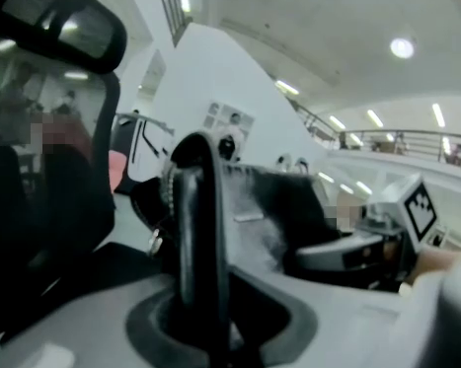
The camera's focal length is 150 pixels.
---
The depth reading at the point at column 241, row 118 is 2.88 metres.
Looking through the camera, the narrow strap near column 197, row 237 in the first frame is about 0.09 metres away.
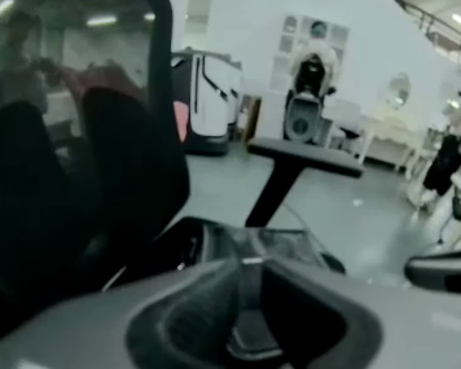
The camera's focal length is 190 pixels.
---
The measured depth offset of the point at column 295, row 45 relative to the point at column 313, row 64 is 0.63 metres.
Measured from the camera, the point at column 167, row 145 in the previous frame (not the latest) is 2.40 metres away.
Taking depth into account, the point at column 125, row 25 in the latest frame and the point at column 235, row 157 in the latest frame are 1.97 metres apart.
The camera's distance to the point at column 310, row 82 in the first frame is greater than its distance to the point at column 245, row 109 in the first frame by 2.93 metres.
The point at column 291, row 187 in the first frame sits 0.19 metres from the camera.
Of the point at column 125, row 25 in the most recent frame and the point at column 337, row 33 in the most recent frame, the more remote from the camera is the point at column 337, row 33 in the most recent frame.
